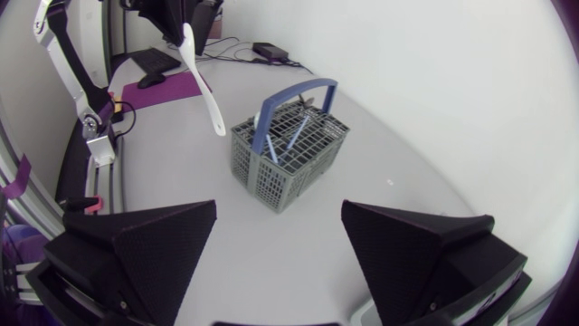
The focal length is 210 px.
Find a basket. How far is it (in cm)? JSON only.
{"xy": [276, 181], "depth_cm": 33.5}
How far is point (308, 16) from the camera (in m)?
0.94
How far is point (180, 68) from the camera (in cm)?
82.6
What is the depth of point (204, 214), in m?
0.10
